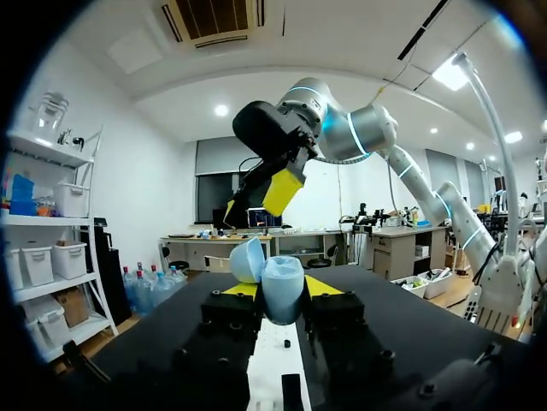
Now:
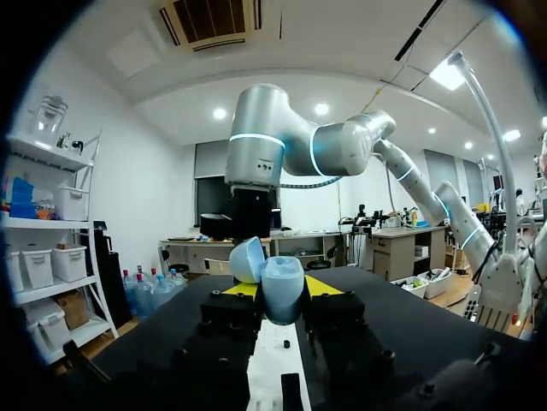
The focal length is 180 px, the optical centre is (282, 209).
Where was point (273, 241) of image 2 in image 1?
[273, 238]
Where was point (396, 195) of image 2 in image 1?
[397, 194]
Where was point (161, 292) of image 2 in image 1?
[161, 289]
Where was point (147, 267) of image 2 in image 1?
[147, 264]
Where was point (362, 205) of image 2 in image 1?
[363, 204]
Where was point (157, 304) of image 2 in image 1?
[157, 301]
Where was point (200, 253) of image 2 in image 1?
[200, 251]
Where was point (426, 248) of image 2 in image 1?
[426, 248]
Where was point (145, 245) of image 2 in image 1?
[145, 242]
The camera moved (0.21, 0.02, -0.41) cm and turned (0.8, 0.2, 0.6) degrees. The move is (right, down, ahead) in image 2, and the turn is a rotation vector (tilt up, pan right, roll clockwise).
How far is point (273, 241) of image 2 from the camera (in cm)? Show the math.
Same point in image 1: (273, 238)
Lens distortion: small
With the camera's turn undone = (273, 238) rotated by (-0.8, -0.2, -0.6) degrees = (273, 241)
Parallax in x = 273 − 273 = 0 px, too small to triangulate
Depth ≈ 254.9 cm
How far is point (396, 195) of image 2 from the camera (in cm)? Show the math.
Same point in image 1: (397, 194)
Lens distortion: too large to triangulate
Depth ≈ 299.5 cm
